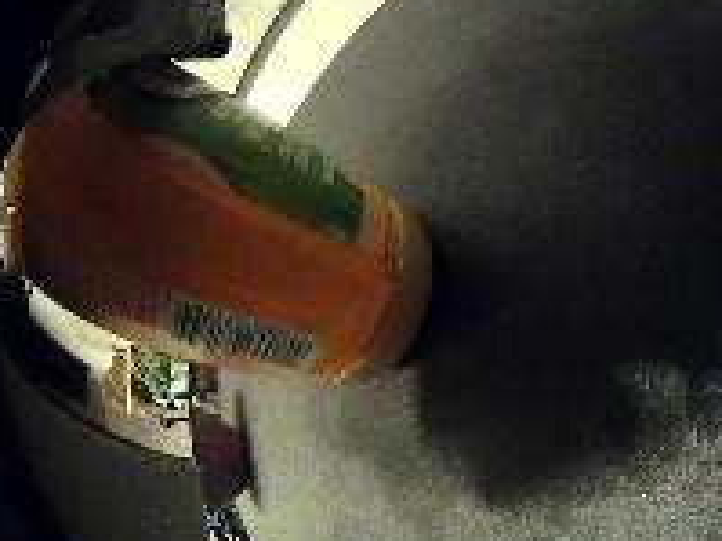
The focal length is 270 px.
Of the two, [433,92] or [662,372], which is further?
[433,92]

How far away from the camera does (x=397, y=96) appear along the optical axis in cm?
16.7

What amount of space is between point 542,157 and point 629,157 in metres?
0.027

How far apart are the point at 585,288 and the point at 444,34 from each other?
0.190 m

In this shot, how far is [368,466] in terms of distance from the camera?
4.25 inches

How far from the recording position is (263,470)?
246mm

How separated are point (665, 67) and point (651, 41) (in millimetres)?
16

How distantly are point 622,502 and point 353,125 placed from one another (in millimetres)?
259

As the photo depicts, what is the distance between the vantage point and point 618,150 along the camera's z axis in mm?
48

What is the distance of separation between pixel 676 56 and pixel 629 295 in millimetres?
83

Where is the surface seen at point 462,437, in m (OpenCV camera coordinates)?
(0.026, 0.051, 0.073)

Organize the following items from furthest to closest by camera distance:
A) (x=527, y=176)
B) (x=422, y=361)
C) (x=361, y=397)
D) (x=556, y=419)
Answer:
1. (x=361, y=397)
2. (x=422, y=361)
3. (x=527, y=176)
4. (x=556, y=419)

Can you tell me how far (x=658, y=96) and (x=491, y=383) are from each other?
0.328 feet

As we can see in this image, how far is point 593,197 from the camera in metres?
0.053

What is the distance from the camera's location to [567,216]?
0.059 metres

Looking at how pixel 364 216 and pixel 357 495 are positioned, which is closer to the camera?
pixel 364 216

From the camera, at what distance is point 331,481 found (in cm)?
13.3

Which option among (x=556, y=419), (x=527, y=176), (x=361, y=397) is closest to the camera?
(x=556, y=419)

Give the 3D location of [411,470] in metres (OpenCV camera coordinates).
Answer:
(0.012, 0.071, 0.087)

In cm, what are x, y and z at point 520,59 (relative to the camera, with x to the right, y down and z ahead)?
(5.7, -9.1, 8.5)

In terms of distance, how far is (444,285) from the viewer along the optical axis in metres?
0.092

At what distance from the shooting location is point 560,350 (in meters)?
0.054

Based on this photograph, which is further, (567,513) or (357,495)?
(357,495)
